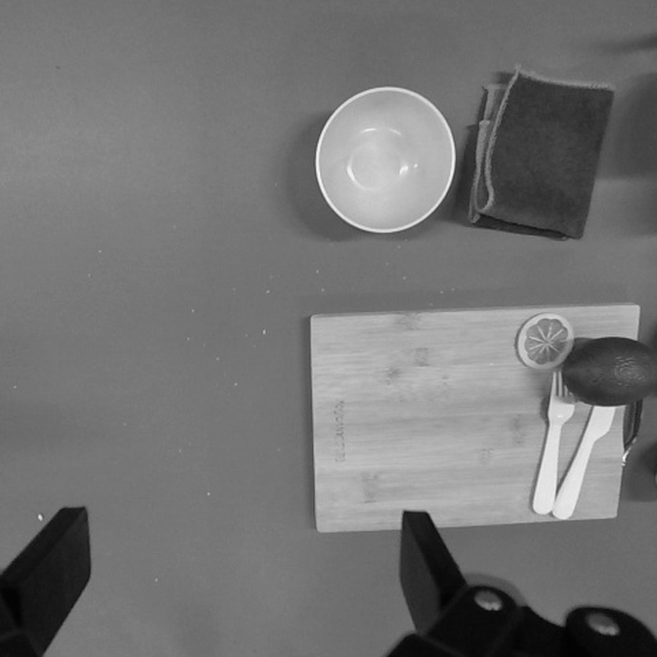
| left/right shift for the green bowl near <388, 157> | right by 10.9 centimetres |
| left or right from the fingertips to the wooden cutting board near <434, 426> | right |
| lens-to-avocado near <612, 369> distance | 47.8 centimetres |
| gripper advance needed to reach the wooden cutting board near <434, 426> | 37.5 centimetres |
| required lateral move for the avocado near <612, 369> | right |
